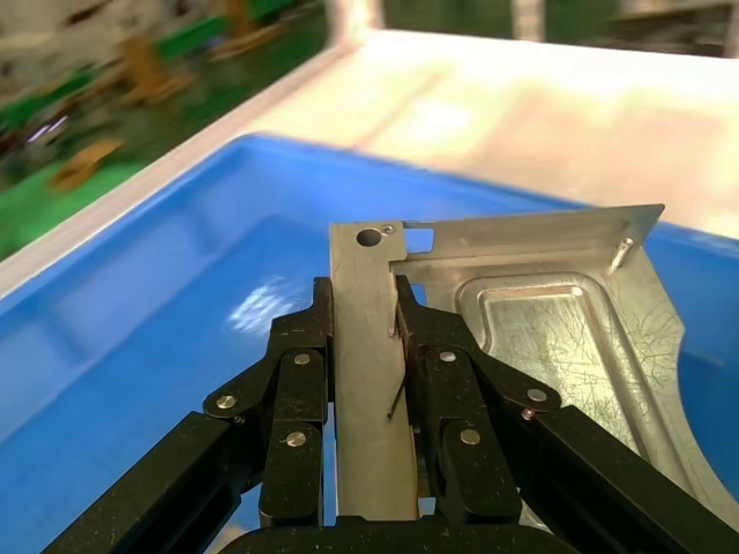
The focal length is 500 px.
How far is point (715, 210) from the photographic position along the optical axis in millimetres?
376

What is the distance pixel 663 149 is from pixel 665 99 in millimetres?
87

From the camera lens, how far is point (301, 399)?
0.105 metres

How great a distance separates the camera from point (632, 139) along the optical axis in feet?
1.510

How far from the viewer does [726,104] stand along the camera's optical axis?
0.471m

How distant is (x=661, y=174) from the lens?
0.419 metres

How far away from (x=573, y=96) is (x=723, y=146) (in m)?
0.148

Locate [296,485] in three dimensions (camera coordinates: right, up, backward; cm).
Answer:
(-1.3, -3.6, -8.5)

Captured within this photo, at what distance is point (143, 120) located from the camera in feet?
8.380

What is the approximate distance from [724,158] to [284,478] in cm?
46.1

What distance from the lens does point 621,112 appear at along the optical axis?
493 millimetres

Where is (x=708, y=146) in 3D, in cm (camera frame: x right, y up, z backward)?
(27.5, 10.7, -43.3)

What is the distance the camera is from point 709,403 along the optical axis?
25.9cm

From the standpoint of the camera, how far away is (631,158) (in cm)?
44.1

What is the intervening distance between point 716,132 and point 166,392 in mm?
481

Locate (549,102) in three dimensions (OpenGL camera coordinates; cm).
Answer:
(18.1, 17.8, -52.9)
